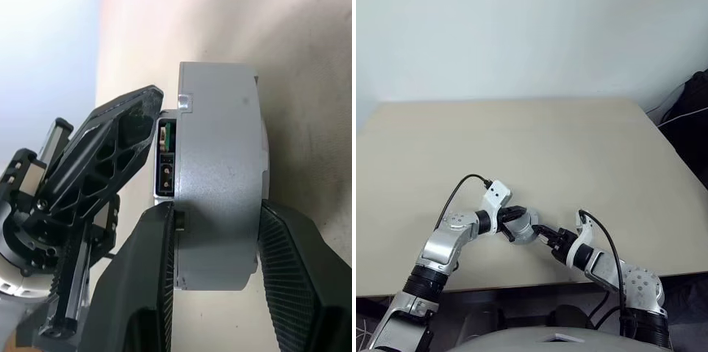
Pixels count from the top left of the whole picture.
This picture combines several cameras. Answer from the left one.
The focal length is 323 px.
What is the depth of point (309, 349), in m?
0.062
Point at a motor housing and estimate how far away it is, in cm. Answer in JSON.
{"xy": [217, 173], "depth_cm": 8.8}
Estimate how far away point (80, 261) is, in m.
0.139
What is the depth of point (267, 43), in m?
0.152
